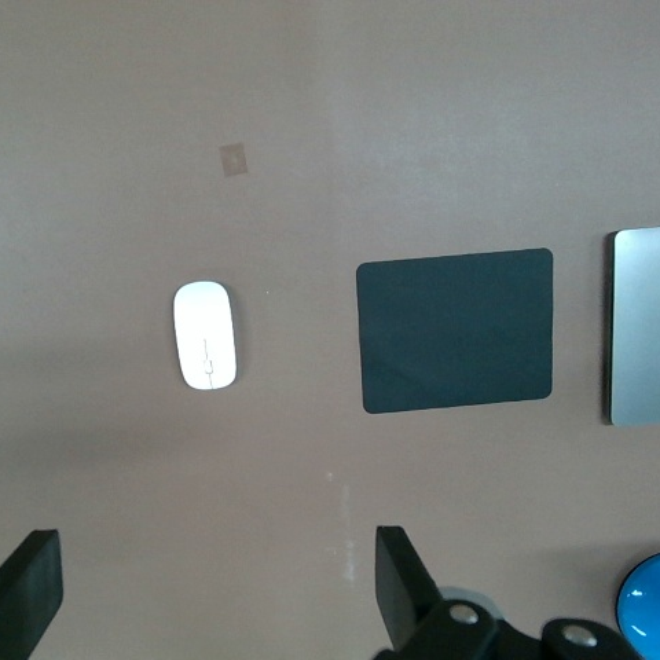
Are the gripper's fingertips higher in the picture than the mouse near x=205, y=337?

No.

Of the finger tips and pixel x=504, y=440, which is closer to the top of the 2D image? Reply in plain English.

Pixel x=504, y=440 is closer to the top edge than the finger tips.

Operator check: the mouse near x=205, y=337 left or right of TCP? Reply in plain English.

Compared with the jaws, the mouse near x=205, y=337 is off to the left.

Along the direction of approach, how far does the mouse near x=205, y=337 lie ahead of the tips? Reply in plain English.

Only counting the approach direction, the mouse near x=205, y=337 is forward of the fingertip plane by 15.2 inches.

